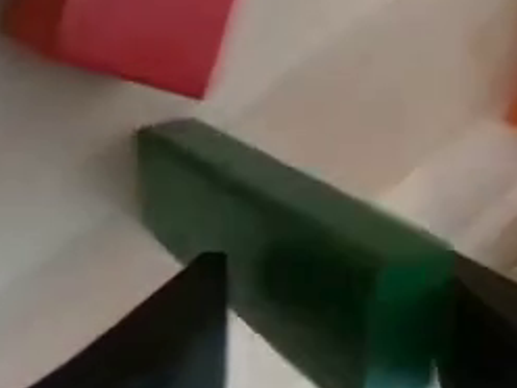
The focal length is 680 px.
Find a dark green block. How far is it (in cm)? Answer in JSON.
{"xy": [340, 272], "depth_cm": 8.6}
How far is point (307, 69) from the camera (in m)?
0.164
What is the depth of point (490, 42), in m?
0.198
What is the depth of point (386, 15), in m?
0.174
